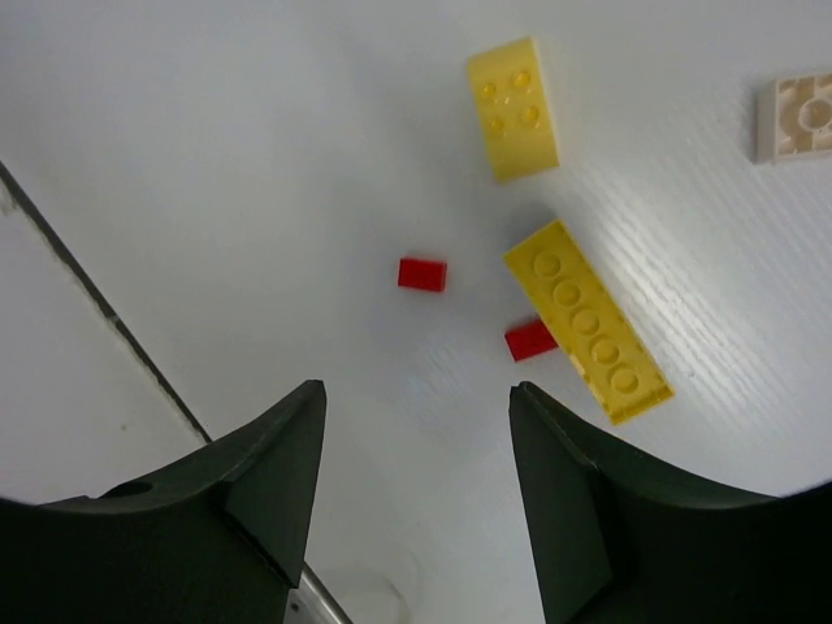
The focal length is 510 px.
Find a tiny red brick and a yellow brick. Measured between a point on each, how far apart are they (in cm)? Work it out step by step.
Tiny red brick: pixel (417, 273), depth: about 27.0 cm
Yellow brick: pixel (547, 263), depth: about 23.3 cm
Offset across the image: about 6.0 cm
Depth offset = 27.0 - 23.3 = 3.7 cm
Straight-line distance = sqrt(offset across the image^2 + depth offset^2) = sqrt(6.0^2 + 3.7^2) = 7.0 cm
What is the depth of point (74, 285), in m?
0.33
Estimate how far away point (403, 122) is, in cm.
26.7
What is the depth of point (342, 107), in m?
0.27
